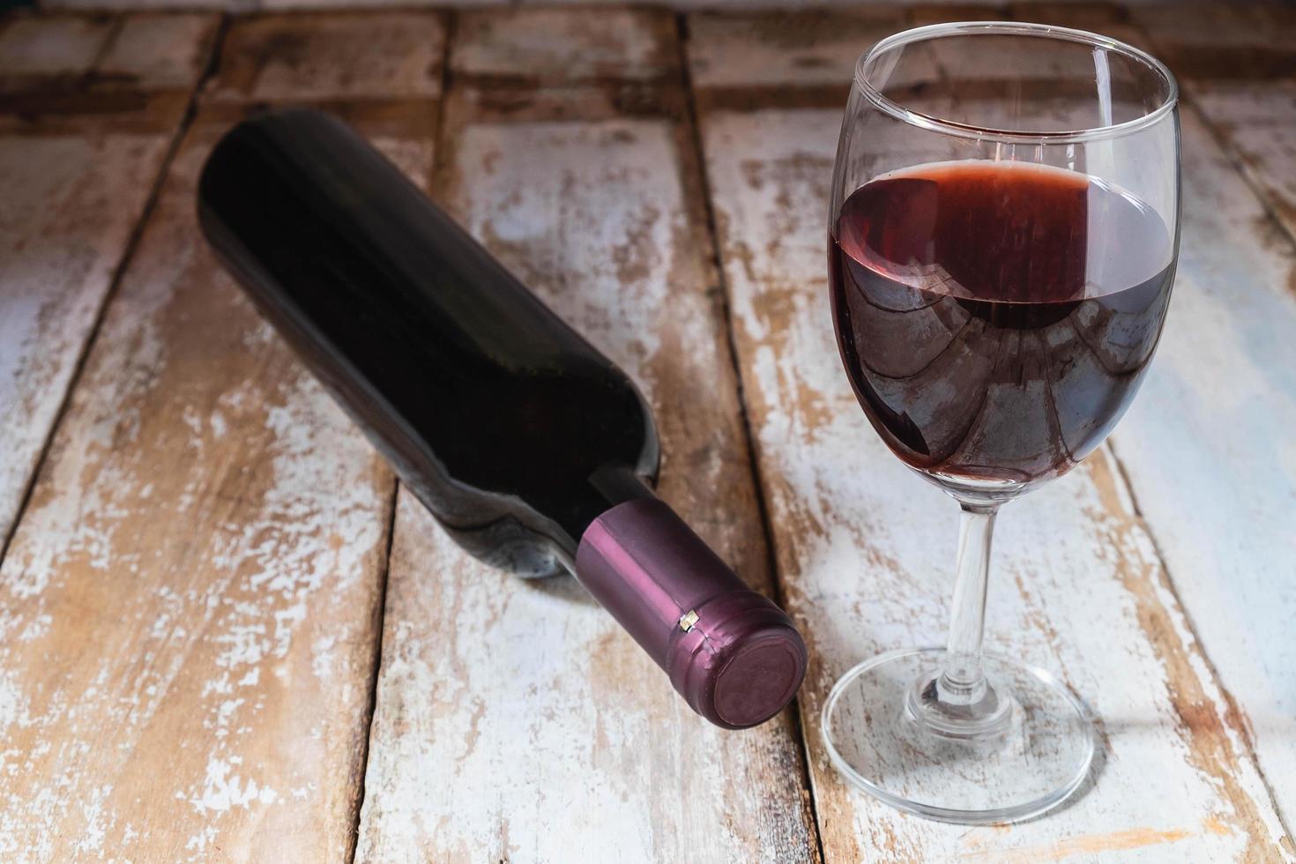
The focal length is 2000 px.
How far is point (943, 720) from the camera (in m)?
0.50
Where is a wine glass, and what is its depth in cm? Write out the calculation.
Position in the image: (992, 359)
Endpoints: (953, 819), (1024, 29)
Size in pixels = sqrt((1024 - 953)**2 + (819 - 29)**2) = 793 px
Real size ~ 17.3 cm
Distance from the camera = focal length * real size / size in pixels = 2000 * 17.3 / 793 = 43.6 cm
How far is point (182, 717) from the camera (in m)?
0.50
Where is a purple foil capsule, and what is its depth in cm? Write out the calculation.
Position in the image: (692, 613)
Endpoints: (596, 519), (783, 703)
Size in pixels = sqrt((783 - 596)**2 + (703 - 519)**2) = 262 px
Real size ~ 5.8 cm
Distance from the camera = focal length * real size / size in pixels = 2000 * 5.8 / 262 = 44.3 cm
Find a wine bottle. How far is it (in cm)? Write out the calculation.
Position in the image: (484, 399)
Endpoints: (229, 135), (779, 705)
Size in pixels = sqrt((779 - 229)**2 + (705 - 135)**2) = 792 px
Real size ~ 21.2 cm
Distance from the camera = focal length * real size / size in pixels = 2000 * 21.2 / 792 = 53.5 cm
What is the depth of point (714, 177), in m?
0.78
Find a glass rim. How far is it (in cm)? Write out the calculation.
Position in the image: (1014, 31)
Endpoints: (855, 70), (1177, 93)
Size in pixels = sqrt((1177 - 855)**2 + (93 - 70)**2) = 323 px
Real size ~ 7.0 cm
Distance from the camera = focal length * real size / size in pixels = 2000 * 7.0 / 323 = 43.3 cm
